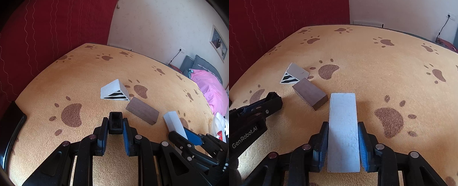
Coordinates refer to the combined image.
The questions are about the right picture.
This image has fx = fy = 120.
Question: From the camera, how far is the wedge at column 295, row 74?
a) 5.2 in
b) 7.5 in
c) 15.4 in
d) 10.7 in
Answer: b

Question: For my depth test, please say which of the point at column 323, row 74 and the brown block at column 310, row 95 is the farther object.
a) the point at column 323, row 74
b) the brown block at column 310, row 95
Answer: a

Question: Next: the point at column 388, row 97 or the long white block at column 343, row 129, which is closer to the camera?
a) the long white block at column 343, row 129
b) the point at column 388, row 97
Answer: a

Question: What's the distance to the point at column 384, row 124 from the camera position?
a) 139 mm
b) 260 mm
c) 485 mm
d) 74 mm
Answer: a

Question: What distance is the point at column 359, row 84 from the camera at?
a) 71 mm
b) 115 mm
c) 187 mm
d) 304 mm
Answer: c

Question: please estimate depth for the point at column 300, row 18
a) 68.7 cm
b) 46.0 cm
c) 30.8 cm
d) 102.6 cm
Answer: b

